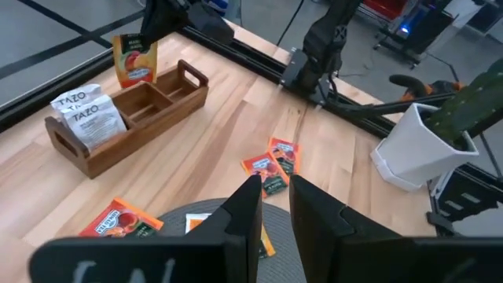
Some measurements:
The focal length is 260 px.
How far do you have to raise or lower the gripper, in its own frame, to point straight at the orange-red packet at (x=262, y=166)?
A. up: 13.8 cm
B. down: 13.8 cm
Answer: B
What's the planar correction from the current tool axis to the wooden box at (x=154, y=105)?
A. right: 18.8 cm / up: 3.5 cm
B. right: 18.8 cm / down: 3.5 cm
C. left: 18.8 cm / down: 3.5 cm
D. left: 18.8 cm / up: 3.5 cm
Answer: C
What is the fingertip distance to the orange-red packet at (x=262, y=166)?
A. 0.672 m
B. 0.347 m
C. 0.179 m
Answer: B
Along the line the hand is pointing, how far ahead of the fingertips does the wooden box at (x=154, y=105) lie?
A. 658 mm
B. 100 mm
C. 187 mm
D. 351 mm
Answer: D
